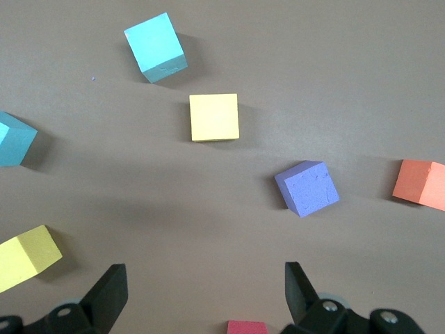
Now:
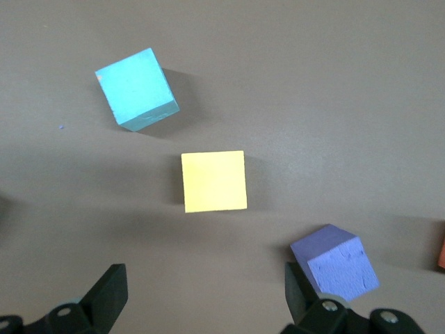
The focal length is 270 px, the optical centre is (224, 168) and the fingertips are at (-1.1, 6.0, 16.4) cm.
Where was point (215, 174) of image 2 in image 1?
[215, 111]
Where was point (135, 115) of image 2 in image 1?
[154, 65]
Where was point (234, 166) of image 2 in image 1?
[230, 105]
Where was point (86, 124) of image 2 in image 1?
[113, 76]
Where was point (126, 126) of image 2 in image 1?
[146, 75]
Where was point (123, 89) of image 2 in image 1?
[145, 44]
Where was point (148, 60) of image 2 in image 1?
[164, 22]
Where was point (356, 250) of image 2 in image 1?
[322, 173]
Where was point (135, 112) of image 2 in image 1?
[154, 62]
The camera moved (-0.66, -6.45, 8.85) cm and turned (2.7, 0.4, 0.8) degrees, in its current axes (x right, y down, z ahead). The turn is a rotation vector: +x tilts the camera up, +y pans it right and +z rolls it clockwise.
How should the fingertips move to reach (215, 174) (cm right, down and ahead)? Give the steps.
In image 1: (215, 111)
Lens distortion: small
Corrected for the turn = (215, 111) rotated by (-2.7, -0.4, -0.8) degrees = (212, 124)
Disparity in y = 124 − 174 = -50 px
Pixels from centre = 124 − 168 = -44 px
Depth = (focal length × move down − pixels from centre × move ahead) / disparity = (270 × (-6.45) − (-44) × 8.85) / (-50) = (-1741.5 − (-389.4)) / (-50) = -1352.1 / (-50) = 27.0 cm
Right of the camera = (x − centre x) × depth / focal length = (215 − 224) × 27.0 / 270 = -0.9 cm
Down from the camera = (y − centre y) × depth / focal length = (174 − 168) × 27.0 / 270 = 0.6 cm
Offset = (right, down, depth) − fingertips = (-0.9, 0.6, 27.0) − (-1.1, 6.0, 16.4) = (0.2, -5.4, 10.6) cm
Between the fingers? no
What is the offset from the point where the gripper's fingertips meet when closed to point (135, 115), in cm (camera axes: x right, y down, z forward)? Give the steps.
In image 1: (154, 65)
Lens distortion: small
Corrected for the turn = (154, 65) rotated by (-2.7, -0.4, -0.8) degrees = (152, 80)
Disparity in y = 80 − 115 = -35 px
Pixels from centre = 80 − 168 = -88 px
Depth = (focal length × move down − pixels from centre × move ahead) / disparity = (270 × (-6.45) − (-88) × 8.85) / (-35) = (-1741.5 − (-778.8)) / (-35) = -962.7 / (-35) = 27.5 cm
Right of the camera = (x − centre x) × depth / focal length = (135 − 224) × 27.5 / 270 = -9.1 cm
Down from the camera = (y − centre y) × depth / focal length = (115 − 168) × 27.5 / 270 = -5.4 cm
Offset = (right, down, depth) − fingertips = (-9.1, -5.4, 27.5) − (-1.1, 6.0, 16.4) = (-8.0, -11.4, 11.1) cm
Between the fingers? no
